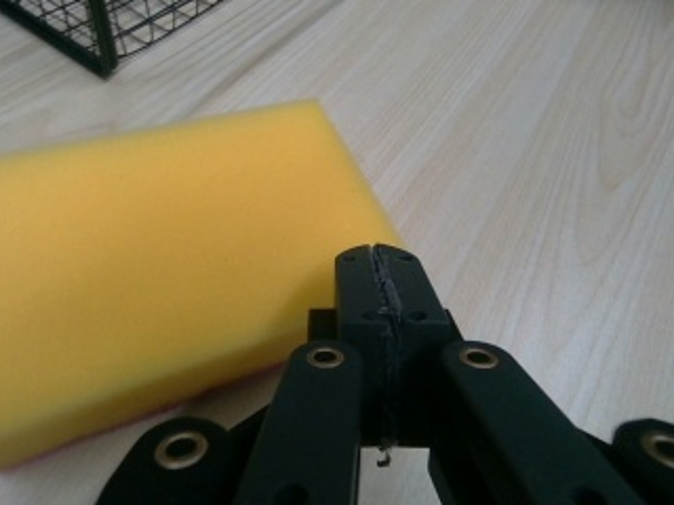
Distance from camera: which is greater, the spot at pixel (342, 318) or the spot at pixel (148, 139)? spot at pixel (148, 139)
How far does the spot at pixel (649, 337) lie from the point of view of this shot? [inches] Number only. 6.2
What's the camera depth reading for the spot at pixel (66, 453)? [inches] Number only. 4.3
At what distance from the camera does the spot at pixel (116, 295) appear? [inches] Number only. 4.1
